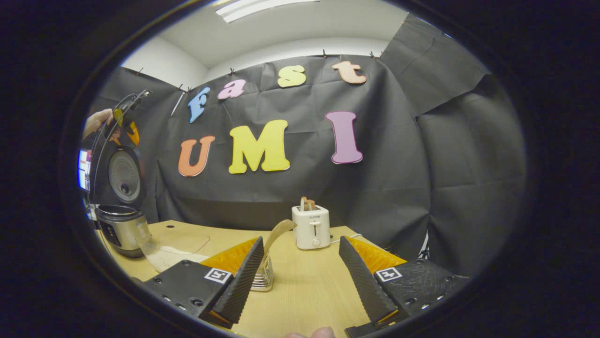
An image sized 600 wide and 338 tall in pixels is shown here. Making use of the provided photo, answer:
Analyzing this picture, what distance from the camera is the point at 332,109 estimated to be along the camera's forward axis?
0.734m

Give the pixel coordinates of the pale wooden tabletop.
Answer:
(309, 290)

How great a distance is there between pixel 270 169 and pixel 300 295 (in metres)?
0.654

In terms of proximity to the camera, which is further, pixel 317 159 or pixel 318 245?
pixel 317 159

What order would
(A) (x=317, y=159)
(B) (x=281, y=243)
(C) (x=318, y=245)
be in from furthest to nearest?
(A) (x=317, y=159) → (B) (x=281, y=243) → (C) (x=318, y=245)

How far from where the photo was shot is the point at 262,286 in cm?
26.2

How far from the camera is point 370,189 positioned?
0.708 metres

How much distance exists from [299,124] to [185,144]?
86.3 cm

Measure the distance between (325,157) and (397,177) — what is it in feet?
1.264

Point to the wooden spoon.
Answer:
[277, 233]

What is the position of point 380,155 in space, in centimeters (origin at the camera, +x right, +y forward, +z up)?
(41.1, 68.7, 15.8)

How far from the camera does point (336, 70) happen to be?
2.424 ft

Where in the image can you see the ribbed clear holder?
(264,278)

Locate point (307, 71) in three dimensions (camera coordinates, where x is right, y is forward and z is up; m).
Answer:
(0.061, 0.792, 0.855)

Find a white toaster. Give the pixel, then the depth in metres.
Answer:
(311, 226), 0.520 metres

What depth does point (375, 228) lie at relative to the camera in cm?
68.3

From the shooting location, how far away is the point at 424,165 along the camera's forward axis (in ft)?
1.964

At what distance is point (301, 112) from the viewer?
2.530ft

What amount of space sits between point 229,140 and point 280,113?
0.349m

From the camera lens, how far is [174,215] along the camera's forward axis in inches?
33.90

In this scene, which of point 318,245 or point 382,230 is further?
point 382,230
